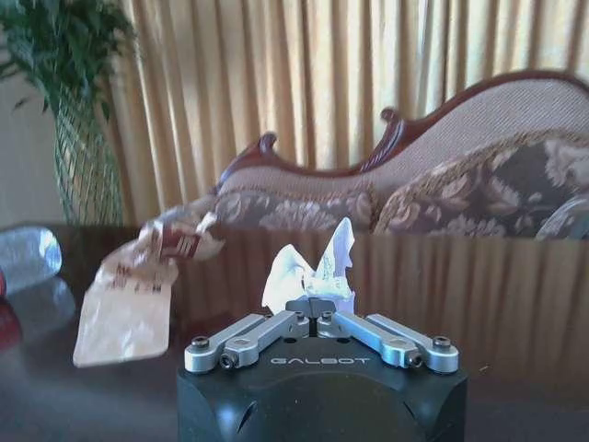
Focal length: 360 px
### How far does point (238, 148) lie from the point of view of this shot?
about 239.3 cm

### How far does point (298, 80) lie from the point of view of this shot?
about 213.0 cm

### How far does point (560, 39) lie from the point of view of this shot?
about 175.8 cm

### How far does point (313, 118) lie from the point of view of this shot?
about 217.9 cm

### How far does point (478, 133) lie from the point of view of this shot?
about 140.9 cm

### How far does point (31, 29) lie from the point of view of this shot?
about 161.0 cm

